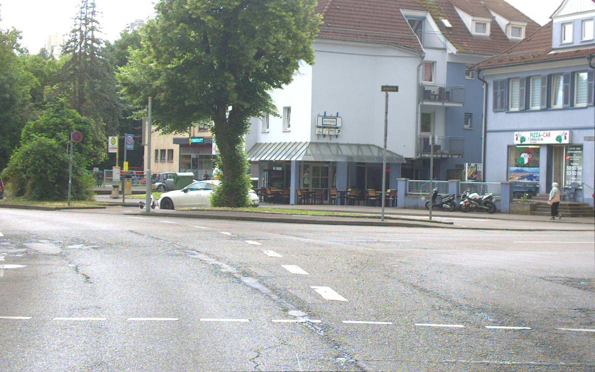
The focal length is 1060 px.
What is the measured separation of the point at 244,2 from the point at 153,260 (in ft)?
57.2

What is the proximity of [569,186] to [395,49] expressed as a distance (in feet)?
54.3

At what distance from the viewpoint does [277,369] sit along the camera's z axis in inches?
317

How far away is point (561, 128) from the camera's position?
5014cm

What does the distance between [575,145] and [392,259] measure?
108ft

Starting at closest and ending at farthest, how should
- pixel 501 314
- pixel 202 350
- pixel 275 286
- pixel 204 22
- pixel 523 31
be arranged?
pixel 202 350 → pixel 501 314 → pixel 275 286 → pixel 204 22 → pixel 523 31

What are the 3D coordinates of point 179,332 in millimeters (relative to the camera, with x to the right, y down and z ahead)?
(-1058, 1358, 9663)

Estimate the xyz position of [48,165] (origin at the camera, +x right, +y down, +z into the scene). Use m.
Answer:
(-9.97, -0.69, 42.91)

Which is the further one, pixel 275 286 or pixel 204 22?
pixel 204 22

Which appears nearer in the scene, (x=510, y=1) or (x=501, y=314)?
(x=501, y=314)

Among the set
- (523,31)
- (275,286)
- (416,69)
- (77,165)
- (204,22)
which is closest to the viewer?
(275,286)

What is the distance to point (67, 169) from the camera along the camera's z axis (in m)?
43.5

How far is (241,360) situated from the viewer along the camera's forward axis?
27.4ft

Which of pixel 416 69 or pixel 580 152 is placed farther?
pixel 416 69

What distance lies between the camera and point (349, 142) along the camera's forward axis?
57.2 m

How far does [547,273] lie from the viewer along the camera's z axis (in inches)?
687

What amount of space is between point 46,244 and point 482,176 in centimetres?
3631

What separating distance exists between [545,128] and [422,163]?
11.5 m

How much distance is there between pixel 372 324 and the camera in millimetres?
10514

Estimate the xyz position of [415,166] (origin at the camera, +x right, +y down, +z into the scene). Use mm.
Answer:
(6931, -889, 61397)

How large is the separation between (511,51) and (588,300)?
1935 inches

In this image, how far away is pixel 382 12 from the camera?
5995 cm

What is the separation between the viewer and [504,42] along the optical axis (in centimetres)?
6223
